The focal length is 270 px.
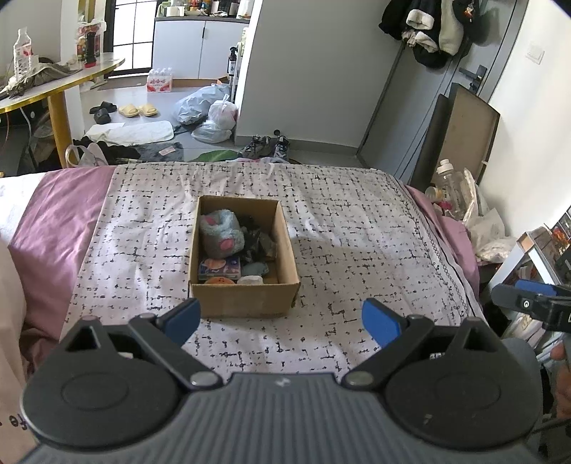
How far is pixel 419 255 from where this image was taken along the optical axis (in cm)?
61.5

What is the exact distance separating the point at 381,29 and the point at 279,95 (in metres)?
0.750

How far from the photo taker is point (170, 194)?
0.586 meters

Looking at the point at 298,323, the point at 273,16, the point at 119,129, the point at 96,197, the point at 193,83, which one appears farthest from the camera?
the point at 193,83

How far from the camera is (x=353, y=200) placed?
2.320 ft

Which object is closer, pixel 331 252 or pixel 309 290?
pixel 309 290

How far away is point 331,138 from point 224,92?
80.2 cm

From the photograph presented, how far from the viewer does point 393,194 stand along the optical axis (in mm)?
755

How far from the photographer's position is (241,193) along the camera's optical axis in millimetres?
641

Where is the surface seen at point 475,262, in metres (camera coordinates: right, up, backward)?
(0.588, -0.074, -0.648)

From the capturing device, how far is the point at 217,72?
7.247ft

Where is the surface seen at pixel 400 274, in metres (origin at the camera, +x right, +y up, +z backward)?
(0.272, -0.082, -0.566)

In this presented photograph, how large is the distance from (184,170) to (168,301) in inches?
14.77

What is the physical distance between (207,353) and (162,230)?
278mm

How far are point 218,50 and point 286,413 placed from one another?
9.056ft

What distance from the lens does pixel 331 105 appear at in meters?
1.552

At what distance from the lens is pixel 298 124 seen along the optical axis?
5.346ft

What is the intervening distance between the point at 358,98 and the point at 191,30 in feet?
5.558

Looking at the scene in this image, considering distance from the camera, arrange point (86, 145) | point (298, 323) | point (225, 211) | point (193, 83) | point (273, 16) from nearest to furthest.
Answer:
point (298, 323)
point (225, 211)
point (273, 16)
point (86, 145)
point (193, 83)

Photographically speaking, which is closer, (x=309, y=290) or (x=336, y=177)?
(x=309, y=290)

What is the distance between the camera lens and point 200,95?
151.6 cm

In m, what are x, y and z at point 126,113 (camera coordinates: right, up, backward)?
(-1.214, 0.972, -1.642)

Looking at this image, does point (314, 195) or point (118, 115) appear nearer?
point (314, 195)
